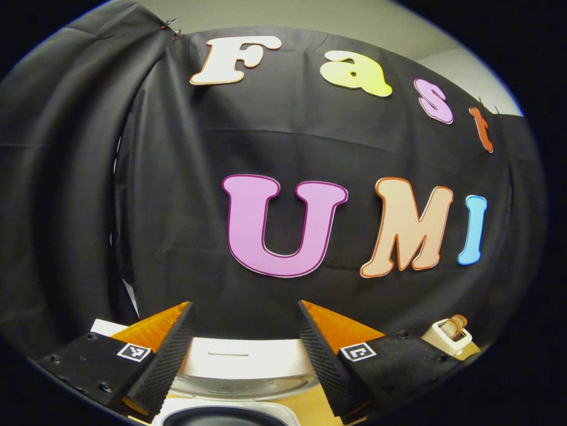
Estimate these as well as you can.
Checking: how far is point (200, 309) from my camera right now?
18.5 inches
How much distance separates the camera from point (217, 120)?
17.9 inches
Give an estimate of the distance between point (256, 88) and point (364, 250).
22.1 inches
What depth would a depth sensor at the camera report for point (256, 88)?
17.6 inches
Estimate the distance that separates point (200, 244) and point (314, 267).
11.7 inches
